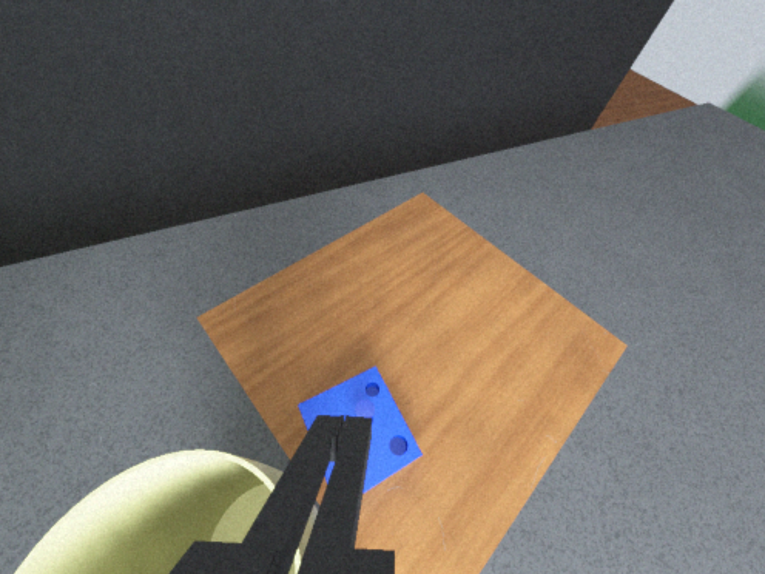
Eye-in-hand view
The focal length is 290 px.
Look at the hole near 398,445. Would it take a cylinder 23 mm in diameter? No.
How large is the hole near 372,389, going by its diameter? 12 mm.
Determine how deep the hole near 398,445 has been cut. 10 mm.
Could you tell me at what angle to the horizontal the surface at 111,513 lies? 90°.
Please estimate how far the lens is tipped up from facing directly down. 35°.
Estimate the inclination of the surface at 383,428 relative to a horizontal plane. 0°.
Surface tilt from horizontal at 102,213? 90°.
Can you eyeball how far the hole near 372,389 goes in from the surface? 12 mm.
